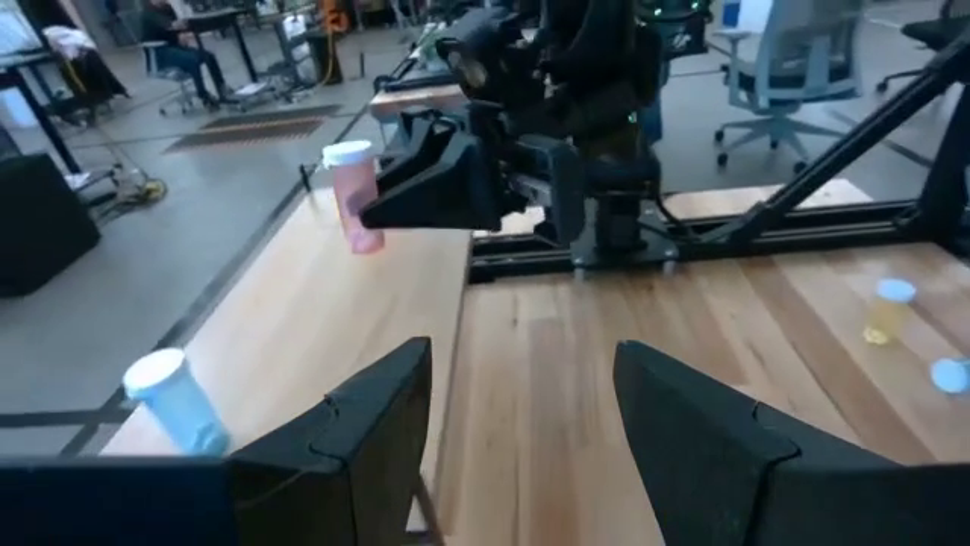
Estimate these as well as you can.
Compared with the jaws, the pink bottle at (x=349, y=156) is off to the left.
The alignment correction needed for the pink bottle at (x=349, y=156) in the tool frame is 9 centimeters to the left and 3 centimeters up.
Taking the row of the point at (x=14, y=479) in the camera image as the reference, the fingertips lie above it.
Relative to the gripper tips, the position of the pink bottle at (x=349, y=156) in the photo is higher.
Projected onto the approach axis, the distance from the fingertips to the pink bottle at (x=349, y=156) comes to 17 centimeters.
